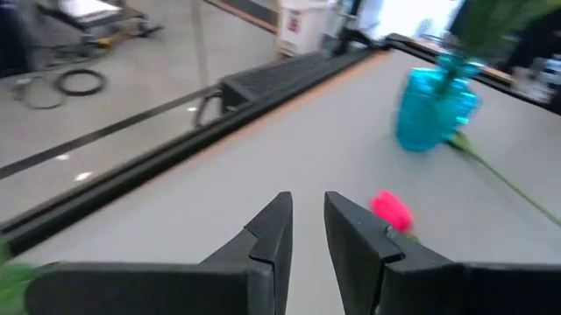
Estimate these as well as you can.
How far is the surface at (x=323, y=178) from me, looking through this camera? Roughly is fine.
about 32 centimetres

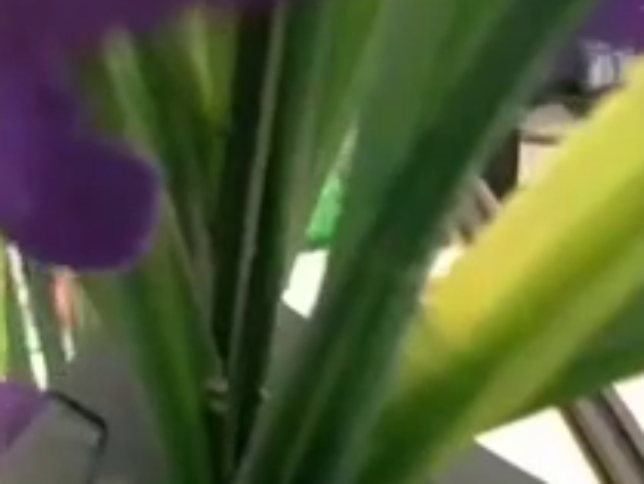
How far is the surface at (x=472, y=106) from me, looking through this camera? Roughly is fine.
about 7 centimetres

